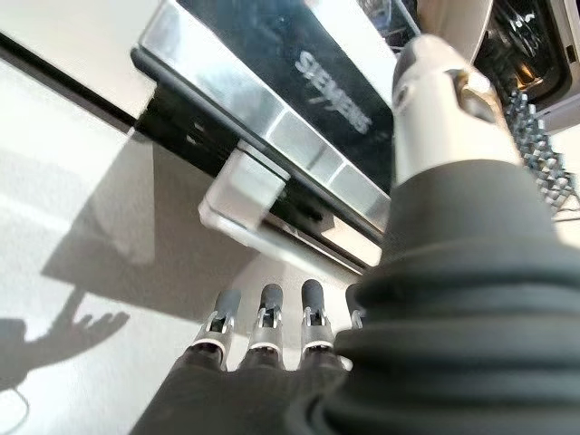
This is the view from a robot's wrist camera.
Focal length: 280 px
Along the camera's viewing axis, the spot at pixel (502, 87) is 0.503 m out.
